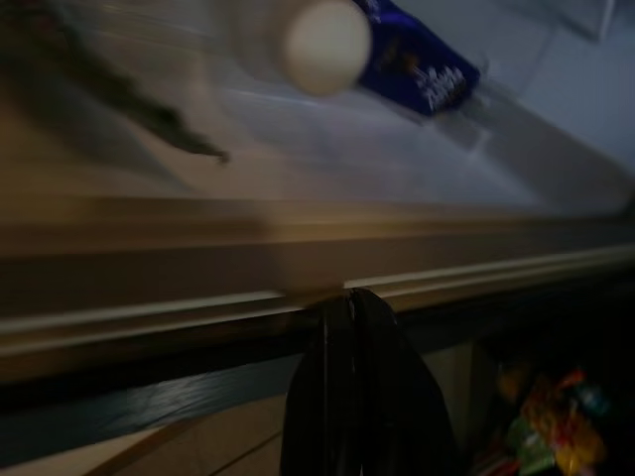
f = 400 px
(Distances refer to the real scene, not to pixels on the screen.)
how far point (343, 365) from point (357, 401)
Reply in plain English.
Approximately 0.3in.
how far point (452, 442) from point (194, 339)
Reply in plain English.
Approximately 2.6in.
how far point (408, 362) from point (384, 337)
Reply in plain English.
Approximately 0.3in.
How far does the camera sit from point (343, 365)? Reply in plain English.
The camera is 3.0in from point (343, 365).
